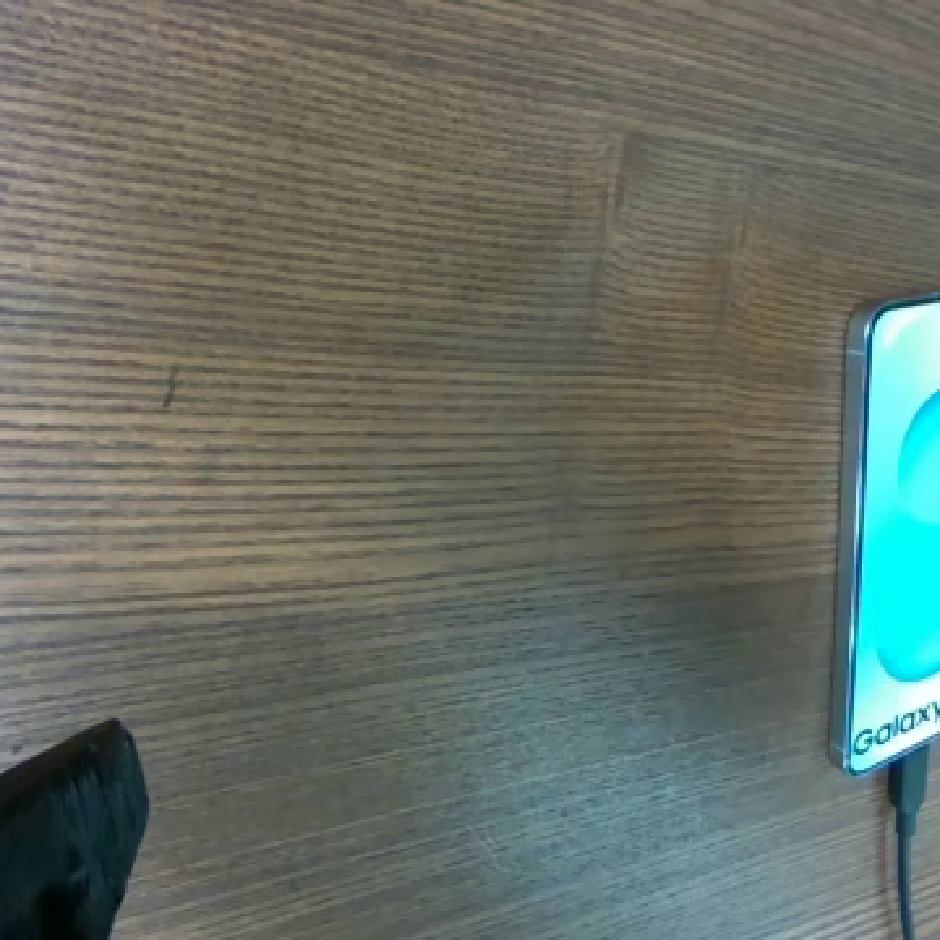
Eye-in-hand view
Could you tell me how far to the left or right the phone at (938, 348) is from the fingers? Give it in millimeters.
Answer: Right by 103mm.
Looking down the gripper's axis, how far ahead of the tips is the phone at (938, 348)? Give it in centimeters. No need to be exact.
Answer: 15cm.
